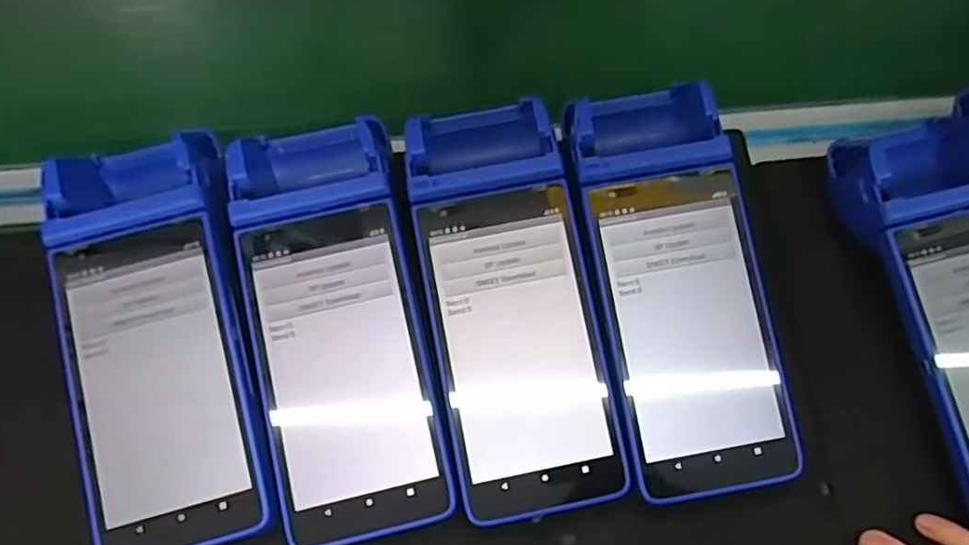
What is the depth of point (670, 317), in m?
0.30
